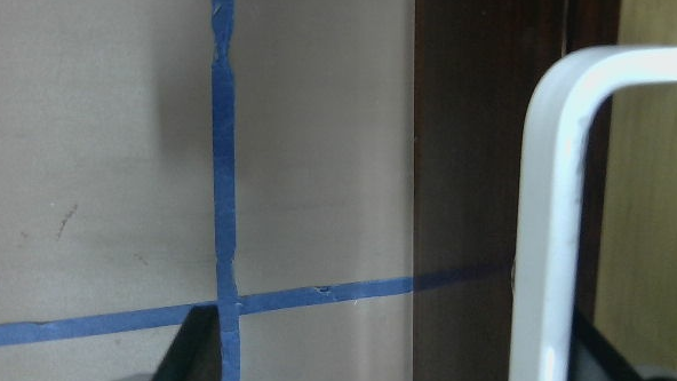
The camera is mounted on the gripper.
In the tool frame, what's the up-or-down component of the offset to the drawer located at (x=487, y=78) from the tool axis, in metres?
=> Jog 0.070 meters up.
Aligning with the brass-coloured plate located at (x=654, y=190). Lateral correction? Vertical correction, in metres?
=> Just 0.064 meters to the right and 0.045 meters up.
Must the jaws be moved left so they line up with the drawer? True or false?
=> False
What depth does the camera see the drawer at, in metres?
=> It's about 0.203 meters away.
